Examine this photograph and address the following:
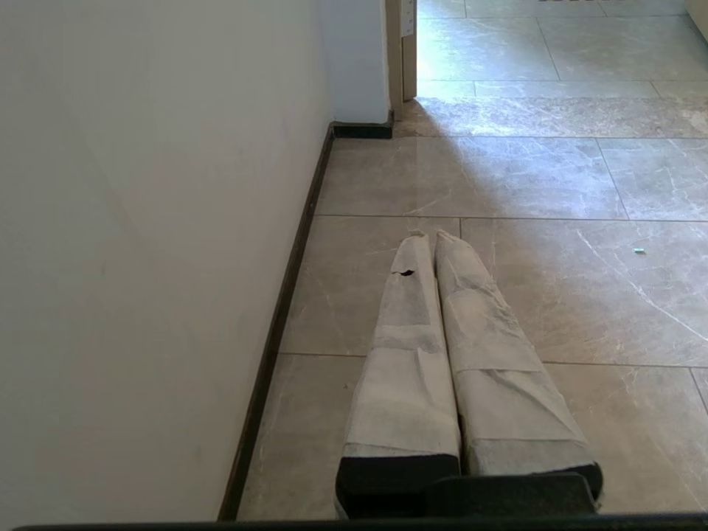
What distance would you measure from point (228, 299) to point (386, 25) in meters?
0.912

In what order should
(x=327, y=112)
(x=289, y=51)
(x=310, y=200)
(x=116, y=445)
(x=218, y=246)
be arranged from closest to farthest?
(x=116, y=445)
(x=218, y=246)
(x=289, y=51)
(x=310, y=200)
(x=327, y=112)

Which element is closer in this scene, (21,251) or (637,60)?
(21,251)

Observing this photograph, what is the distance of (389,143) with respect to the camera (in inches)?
55.10

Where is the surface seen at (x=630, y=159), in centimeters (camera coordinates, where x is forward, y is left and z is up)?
(124.8, -74.9, 28.6)

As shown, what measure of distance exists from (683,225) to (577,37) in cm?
114.1

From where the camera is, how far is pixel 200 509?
0.630 meters

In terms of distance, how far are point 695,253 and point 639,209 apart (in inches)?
6.67

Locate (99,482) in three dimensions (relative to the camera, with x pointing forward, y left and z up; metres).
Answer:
(0.444, 0.227, -0.194)

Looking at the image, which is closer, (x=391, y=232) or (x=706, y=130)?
(x=391, y=232)

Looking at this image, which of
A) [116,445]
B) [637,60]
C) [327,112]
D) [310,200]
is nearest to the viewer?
[116,445]

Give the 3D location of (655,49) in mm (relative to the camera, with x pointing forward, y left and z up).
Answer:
(1721, -1127, 808)

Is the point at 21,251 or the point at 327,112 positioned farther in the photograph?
the point at 327,112

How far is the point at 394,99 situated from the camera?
56.19 inches

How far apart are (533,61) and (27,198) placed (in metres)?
1.772

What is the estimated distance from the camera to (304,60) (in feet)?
3.587

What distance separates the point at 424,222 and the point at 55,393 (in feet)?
2.865

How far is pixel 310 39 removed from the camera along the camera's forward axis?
45.10 inches

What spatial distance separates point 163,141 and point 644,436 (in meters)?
0.806

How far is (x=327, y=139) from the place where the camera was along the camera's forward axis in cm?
135.5

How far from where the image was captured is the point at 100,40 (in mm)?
439

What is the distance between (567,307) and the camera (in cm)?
92.2

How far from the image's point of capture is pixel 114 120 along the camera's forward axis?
1.510 feet
